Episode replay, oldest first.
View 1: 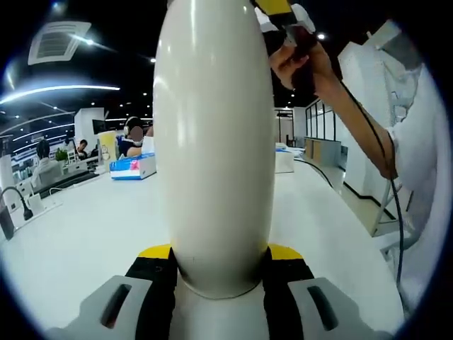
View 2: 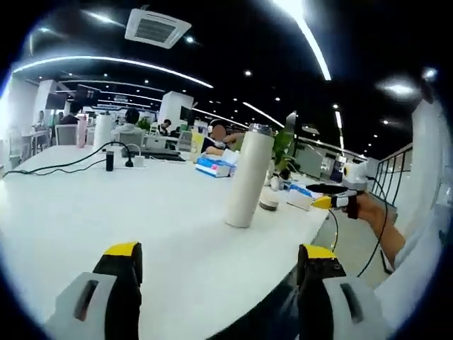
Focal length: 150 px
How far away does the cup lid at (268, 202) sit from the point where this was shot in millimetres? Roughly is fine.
427 mm.
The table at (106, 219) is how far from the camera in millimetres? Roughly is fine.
192 mm.
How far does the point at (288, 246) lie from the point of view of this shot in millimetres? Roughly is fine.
258 mm.
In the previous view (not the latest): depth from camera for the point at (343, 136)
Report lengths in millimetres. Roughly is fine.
3230 mm.
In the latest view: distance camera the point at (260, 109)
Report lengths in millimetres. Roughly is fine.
4710 mm.
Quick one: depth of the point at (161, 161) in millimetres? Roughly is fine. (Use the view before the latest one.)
67 mm.
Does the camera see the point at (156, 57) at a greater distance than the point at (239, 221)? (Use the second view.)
Yes.
